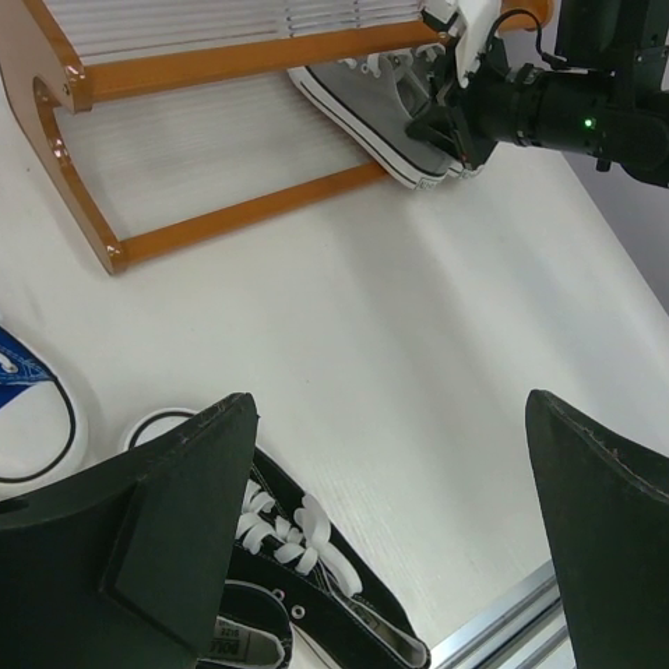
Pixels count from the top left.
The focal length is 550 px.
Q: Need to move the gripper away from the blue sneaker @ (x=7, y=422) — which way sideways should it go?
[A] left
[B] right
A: [B]
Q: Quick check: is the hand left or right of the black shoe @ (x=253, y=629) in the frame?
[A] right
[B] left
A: [A]
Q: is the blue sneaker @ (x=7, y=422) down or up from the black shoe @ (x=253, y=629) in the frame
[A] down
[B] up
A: [B]
